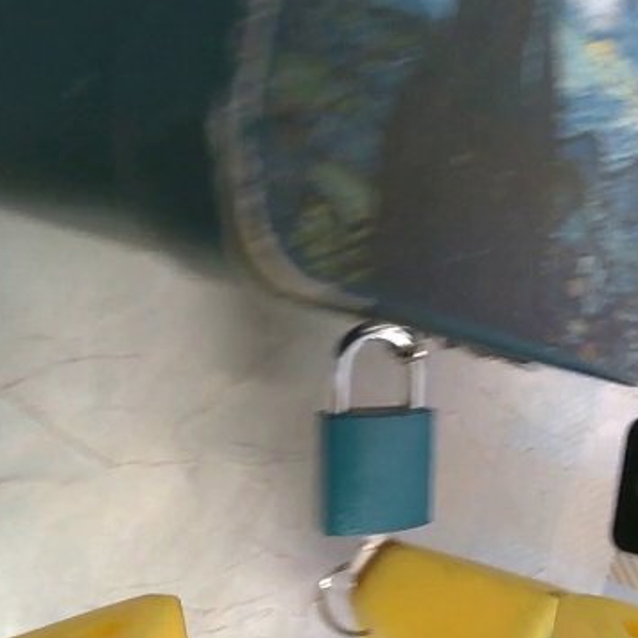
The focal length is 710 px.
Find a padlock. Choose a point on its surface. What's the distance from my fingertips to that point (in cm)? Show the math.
Where the fingertips would meet: at (370, 632), depth ≈ 9.3 cm
Padlock: at (377, 472), depth ≈ 13.9 cm
Forward = object depth - fingertip depth = 13.9 - 9.3 = 4.6 cm
Right of the fingertips ≈ 0.2 cm
Down from the fingertips ≈ -1.4 cm
Distance = √(forward² + right² + down²) = √(4.6² + 0.2² + (-1.4)²) = 4.8 cm
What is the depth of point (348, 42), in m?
0.061
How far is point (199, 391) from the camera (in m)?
0.160
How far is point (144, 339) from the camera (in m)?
0.144
